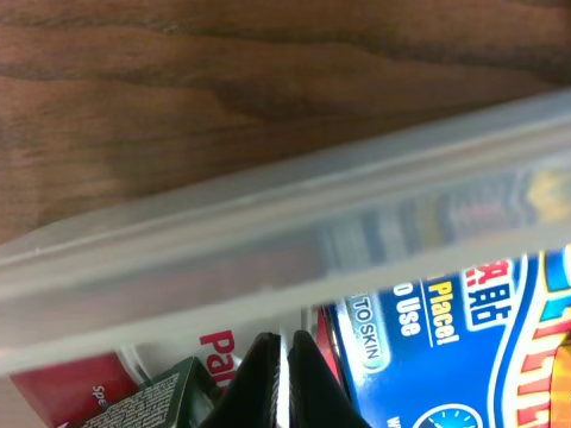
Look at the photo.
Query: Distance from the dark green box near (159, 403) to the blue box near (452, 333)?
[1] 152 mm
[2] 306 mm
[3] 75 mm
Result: 3
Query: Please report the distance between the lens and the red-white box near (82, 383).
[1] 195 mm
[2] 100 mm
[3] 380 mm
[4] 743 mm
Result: 2
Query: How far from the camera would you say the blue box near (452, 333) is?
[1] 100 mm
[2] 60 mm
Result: 1
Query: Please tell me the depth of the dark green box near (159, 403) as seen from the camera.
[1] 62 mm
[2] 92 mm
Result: 2
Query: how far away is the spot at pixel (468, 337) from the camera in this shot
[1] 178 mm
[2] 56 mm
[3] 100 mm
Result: 3
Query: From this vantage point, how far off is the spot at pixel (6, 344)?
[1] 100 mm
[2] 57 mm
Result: 1
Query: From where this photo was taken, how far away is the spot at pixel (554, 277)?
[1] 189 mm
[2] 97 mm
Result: 2
